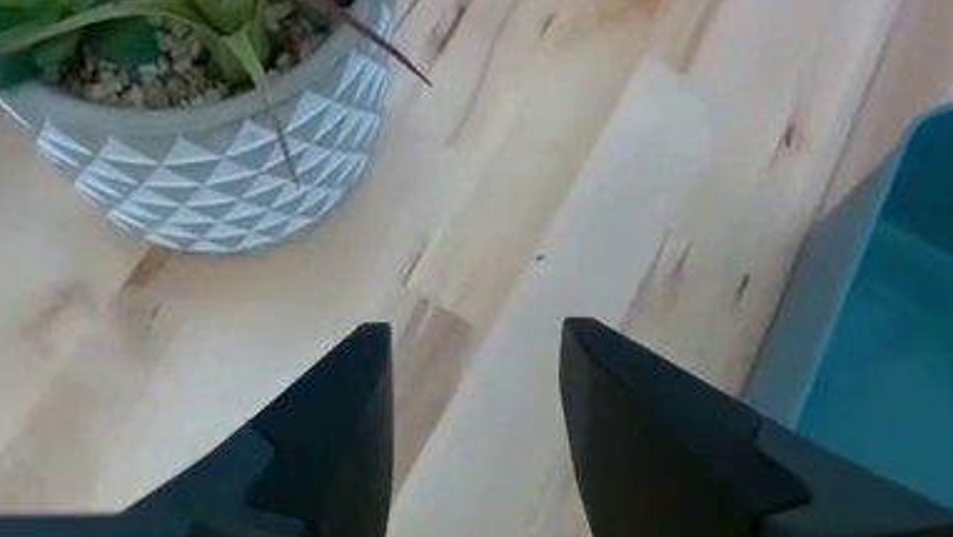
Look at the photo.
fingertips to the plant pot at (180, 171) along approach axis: 12.3 centimeters.
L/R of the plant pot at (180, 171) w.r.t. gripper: Left.
